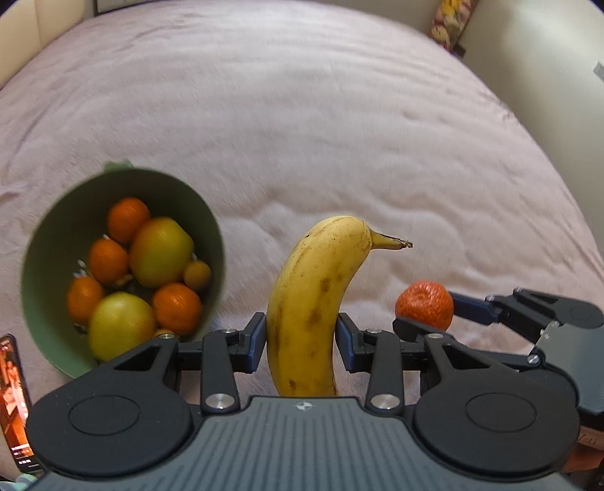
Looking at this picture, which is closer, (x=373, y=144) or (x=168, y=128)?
(x=168, y=128)

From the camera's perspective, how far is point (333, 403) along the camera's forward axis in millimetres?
62

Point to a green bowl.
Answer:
(45, 241)

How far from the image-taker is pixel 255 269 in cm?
28.9

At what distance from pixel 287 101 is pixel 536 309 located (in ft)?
1.554

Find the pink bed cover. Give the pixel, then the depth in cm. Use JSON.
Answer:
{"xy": [321, 113], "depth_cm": 44.6}

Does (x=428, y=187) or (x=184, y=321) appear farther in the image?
(x=428, y=187)

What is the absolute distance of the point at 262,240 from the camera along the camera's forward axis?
0.307 metres

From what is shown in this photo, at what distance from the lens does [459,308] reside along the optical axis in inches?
7.66

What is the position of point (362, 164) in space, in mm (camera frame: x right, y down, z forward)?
(87, -130, 395)

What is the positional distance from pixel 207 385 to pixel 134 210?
0.737ft

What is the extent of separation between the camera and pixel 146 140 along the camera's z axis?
35.0 centimetres

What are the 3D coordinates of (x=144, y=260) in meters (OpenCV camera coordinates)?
(-0.141, 0.007, 0.223)

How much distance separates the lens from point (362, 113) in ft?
1.545

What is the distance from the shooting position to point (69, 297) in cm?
19.0

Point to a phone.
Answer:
(15,400)

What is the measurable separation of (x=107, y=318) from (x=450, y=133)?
0.655 meters

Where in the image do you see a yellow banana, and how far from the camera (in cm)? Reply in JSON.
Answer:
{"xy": [317, 298], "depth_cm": 13.7}

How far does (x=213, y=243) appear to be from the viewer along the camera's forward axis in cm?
23.1

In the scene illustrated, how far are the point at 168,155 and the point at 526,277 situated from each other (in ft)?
1.903

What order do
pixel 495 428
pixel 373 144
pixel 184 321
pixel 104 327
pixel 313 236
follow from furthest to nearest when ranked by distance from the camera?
pixel 373 144, pixel 184 321, pixel 104 327, pixel 313 236, pixel 495 428
